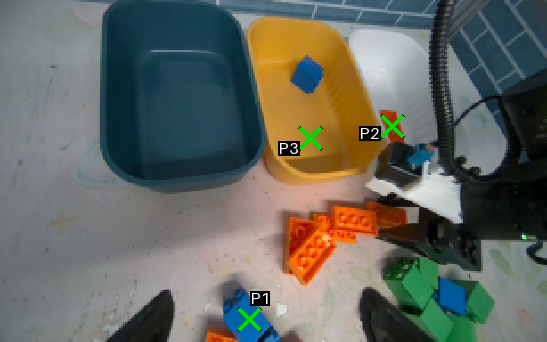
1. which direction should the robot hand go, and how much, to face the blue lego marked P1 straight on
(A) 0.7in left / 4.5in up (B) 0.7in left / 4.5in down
(B)
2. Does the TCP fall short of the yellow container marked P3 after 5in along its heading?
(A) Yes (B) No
(A)
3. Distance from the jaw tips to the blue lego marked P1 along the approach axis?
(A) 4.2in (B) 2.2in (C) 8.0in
(B)
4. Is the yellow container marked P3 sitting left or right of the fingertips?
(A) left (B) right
(B)
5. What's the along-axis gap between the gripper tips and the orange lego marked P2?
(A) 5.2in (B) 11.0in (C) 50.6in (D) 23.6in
(B)
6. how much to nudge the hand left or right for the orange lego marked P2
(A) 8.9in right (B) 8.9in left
(A)
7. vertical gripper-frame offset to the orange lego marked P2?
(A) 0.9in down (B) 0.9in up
(B)
